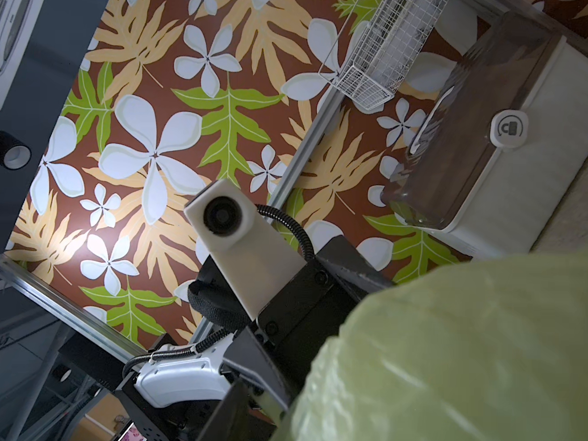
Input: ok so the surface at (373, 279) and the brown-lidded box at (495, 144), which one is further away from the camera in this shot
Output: brown-lidded box at (495, 144)
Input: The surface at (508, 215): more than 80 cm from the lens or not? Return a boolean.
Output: False
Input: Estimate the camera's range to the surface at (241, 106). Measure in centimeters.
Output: 67.2
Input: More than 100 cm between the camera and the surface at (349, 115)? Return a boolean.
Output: False
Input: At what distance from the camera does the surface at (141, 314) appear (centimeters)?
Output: 74.2
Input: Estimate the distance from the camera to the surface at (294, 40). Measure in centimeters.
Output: 64.9
